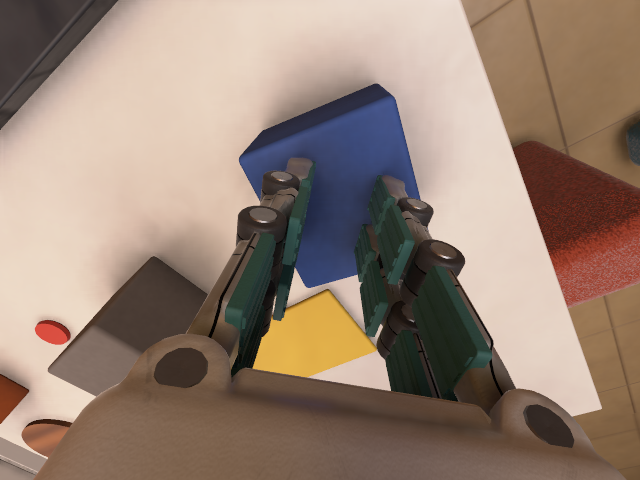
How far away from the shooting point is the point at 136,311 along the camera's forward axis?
0.720ft

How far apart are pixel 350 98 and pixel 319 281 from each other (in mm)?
106

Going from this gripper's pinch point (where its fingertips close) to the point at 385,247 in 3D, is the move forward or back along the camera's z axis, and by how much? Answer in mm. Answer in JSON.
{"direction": "back", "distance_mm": 27}

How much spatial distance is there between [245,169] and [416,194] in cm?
8.7

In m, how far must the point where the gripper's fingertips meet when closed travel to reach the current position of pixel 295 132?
0.050

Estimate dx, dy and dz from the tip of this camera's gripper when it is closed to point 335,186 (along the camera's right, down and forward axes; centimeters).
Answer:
(0.0, -2.2, 1.1)

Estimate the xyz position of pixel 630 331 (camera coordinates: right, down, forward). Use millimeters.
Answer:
(1464, 431, 1480)

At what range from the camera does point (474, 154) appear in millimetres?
207

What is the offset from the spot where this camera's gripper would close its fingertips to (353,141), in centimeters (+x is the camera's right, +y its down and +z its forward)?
(0.8, -4.1, -0.1)

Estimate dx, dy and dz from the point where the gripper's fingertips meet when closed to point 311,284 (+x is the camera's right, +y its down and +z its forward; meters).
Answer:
(-0.013, 0.033, 0.045)

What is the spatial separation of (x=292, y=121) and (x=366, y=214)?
0.071 metres

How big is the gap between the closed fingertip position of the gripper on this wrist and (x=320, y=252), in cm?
3.6

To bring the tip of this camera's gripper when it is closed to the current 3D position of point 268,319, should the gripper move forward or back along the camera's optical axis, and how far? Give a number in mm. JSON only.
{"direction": "back", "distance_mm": 34}

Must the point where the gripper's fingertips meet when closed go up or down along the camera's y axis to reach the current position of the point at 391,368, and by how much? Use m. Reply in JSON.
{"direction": "down", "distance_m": 0.050}

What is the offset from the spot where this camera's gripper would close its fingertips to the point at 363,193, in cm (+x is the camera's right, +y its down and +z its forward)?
(1.4, -1.9, 1.2)

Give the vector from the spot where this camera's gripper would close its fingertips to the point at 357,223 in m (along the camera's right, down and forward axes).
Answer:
(0.012, -0.004, 0.022)

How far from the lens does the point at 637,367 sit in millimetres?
1608

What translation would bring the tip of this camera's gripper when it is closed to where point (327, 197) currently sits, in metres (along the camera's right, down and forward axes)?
(-0.004, -0.017, 0.014)

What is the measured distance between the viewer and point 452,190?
22.1cm

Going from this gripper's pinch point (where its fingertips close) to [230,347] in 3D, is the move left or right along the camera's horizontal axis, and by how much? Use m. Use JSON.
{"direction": "left", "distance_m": 0.026}
